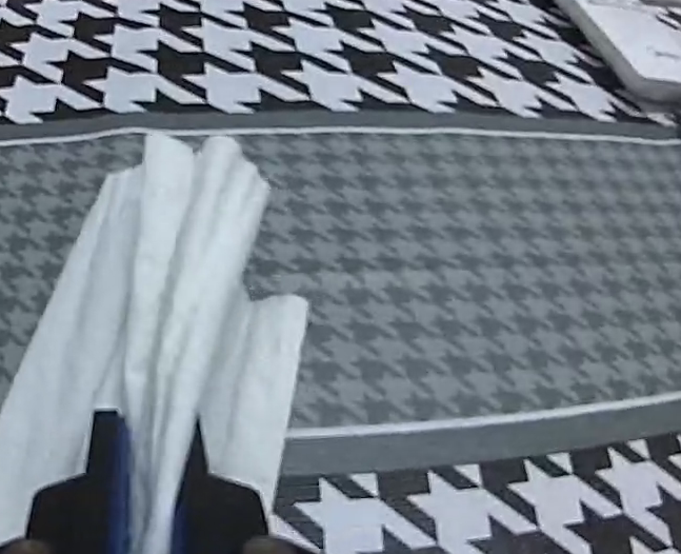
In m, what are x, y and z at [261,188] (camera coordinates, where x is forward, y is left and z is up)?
(0.138, 0.017, 0.019)

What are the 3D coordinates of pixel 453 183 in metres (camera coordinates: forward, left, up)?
(0.199, -0.036, 0.028)

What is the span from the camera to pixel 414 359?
0.16 metres

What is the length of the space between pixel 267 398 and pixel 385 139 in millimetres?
103

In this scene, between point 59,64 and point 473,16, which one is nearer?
point 59,64

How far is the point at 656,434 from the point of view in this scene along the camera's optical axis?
0.499ft

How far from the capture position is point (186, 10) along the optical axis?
0.826 feet

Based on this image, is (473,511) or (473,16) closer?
(473,511)

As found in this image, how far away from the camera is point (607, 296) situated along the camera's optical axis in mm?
178

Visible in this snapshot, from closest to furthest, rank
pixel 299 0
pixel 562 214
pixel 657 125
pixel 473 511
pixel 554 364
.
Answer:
pixel 473 511
pixel 554 364
pixel 562 214
pixel 657 125
pixel 299 0

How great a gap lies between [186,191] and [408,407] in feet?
0.23

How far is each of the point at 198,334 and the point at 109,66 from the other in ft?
0.50

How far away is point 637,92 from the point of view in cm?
24.5

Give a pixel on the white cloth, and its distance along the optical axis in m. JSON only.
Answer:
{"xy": [175, 263], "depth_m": 0.119}

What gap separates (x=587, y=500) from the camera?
0.455 ft

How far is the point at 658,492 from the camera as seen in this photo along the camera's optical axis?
14.2cm

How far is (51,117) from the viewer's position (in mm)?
198

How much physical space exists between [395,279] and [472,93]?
99 mm
